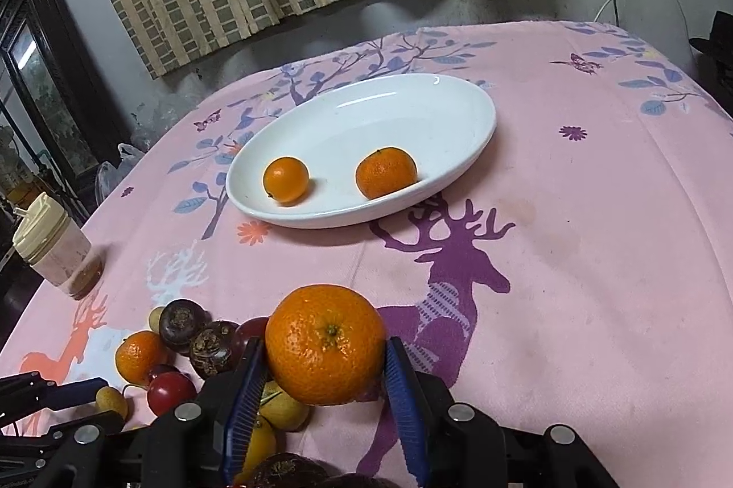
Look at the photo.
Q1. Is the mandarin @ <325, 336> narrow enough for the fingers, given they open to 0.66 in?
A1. No.

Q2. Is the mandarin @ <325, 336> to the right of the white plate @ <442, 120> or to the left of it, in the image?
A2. Left.

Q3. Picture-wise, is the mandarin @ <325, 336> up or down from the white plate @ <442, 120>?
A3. Down.

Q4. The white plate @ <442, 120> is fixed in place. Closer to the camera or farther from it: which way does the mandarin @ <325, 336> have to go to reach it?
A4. Farther.

